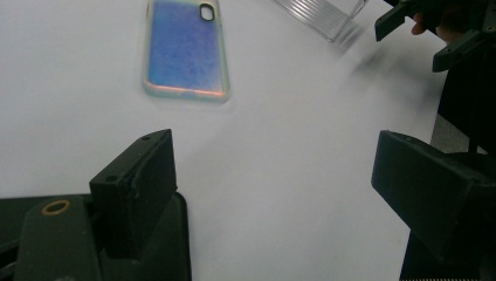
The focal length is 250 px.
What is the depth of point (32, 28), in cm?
20.5
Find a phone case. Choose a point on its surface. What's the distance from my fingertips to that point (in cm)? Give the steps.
Where the fingertips would meet: pixel (270, 145), depth ≈ 11.2 cm
Phone case: pixel (185, 72), depth ≈ 23.0 cm
Ahead = object depth - fingertip depth = 23.0 - 11.2 = 11.8 cm
Right of the fingertips ≈ -6.7 cm
Down from the fingertips ≈ -6.4 cm
Straight-line distance = √(ahead² + right² + down²) = √(11.8² + (-6.7)² + (-6.4)²) = 15.0 cm
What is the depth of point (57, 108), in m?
0.18
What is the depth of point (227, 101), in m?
0.23
